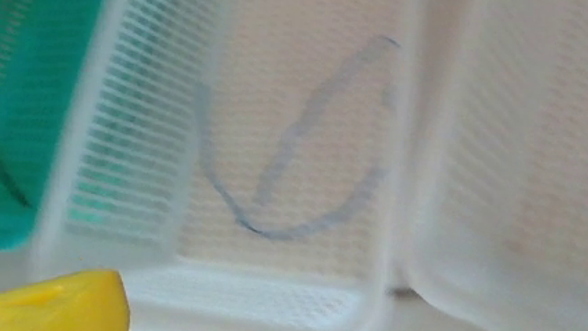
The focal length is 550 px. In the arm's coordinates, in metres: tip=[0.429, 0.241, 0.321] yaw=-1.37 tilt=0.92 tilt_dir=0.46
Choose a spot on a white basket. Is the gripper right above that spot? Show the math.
White basket: at (267, 99)
Going straight down, the gripper lands at: (500, 328)
Error right in the picture ≈ -0.194 m
Error up in the picture ≈ 0.190 m
Picture right, in the arm's axes = (cos(yaw), sin(yaw)) = (cos(-1.37), sin(-1.37)) = (0.199, -0.980)
Picture up, in the arm's axes = (-sin(yaw), cos(yaw)) = (0.980, 0.199)
Move = error right * picture right + error up * picture up = -0.194 * (0.199, -0.980) + 0.190 * (0.980, 0.199) = (0.148, 0.228) m
Goal = tip + move = (0.429, 0.241) + (0.148, 0.228) = (0.577, 0.469) m
Length of the move = sqrt(0.148^2 + 0.228^2) = 0.272 m
Lined up (within 0.02 m)? 0.272 >= 0.02, so no
